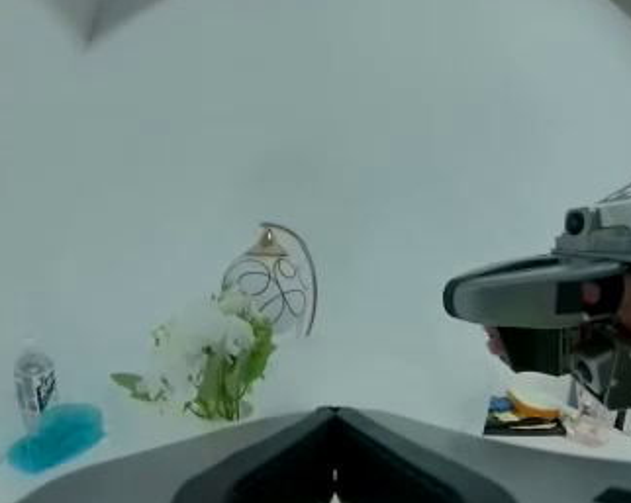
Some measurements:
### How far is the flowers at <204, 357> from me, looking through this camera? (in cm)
~21.1 cm.

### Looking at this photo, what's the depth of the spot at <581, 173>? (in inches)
~27.7 in.

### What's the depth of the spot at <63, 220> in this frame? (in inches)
~20.1 in.

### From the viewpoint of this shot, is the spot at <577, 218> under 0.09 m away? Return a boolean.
False

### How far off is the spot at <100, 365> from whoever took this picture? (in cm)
~51.4 cm.

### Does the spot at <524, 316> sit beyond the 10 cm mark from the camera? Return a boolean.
True

